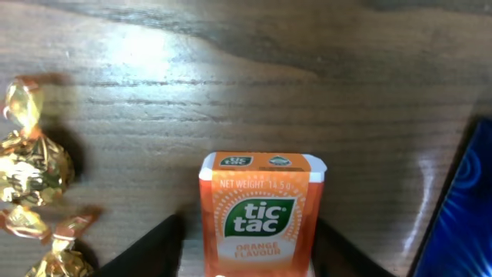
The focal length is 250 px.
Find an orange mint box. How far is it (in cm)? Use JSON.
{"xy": [262, 187], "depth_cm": 7.4}
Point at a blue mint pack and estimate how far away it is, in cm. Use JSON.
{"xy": [457, 254], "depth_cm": 8.5}
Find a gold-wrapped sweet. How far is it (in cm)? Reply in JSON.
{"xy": [36, 166], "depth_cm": 7.6}
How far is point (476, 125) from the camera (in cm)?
8.7
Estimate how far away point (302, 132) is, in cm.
8.7
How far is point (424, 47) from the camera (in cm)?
7.9
